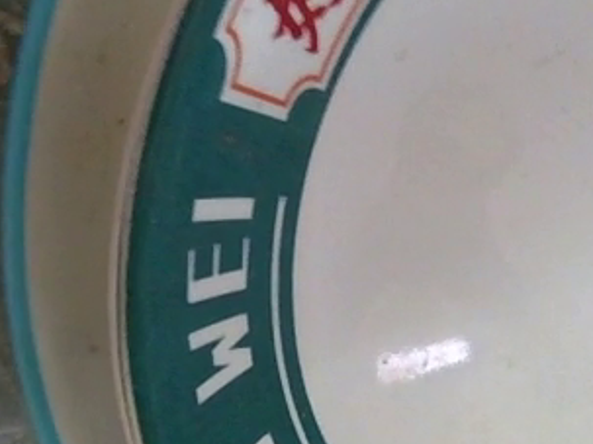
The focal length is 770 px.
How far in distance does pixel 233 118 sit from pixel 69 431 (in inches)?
1.83

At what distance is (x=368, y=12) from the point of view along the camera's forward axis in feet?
0.350

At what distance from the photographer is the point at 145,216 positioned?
90mm

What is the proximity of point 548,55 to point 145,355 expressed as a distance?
0.081m

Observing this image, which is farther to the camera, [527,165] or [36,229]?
[527,165]

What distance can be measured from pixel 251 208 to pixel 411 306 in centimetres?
4.0

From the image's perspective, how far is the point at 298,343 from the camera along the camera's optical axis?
11.3 cm

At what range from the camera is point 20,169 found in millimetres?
94

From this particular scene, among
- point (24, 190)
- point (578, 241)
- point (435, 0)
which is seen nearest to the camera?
point (24, 190)

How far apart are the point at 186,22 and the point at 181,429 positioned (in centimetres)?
5.0

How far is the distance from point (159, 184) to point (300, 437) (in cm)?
4.7

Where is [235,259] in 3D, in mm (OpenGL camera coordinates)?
(-8, -5, -101)

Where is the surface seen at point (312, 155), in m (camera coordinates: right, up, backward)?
(0.002, 0.009, -0.108)

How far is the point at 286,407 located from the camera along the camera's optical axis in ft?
0.365

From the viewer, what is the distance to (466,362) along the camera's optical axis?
135 mm

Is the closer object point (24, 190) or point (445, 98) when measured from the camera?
point (24, 190)

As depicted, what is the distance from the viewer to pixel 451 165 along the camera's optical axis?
126mm

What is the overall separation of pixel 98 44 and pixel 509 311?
8.4cm

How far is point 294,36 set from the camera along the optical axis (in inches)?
3.89

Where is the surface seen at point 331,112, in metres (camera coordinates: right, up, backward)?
(0.005, 0.015, -0.108)

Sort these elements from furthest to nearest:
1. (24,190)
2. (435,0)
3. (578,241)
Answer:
(578,241)
(435,0)
(24,190)

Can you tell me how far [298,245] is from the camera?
0.110m

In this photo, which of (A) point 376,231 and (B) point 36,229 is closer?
(B) point 36,229
